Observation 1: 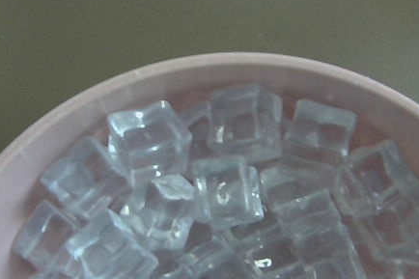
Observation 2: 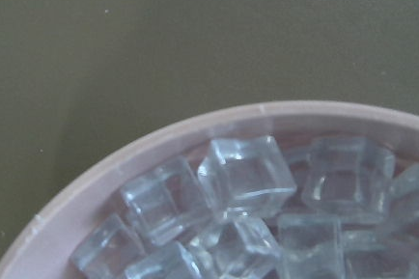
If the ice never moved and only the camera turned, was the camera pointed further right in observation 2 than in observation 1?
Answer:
no
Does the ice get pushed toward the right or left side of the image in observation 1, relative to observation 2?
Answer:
left
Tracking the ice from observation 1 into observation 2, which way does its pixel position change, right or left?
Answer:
right
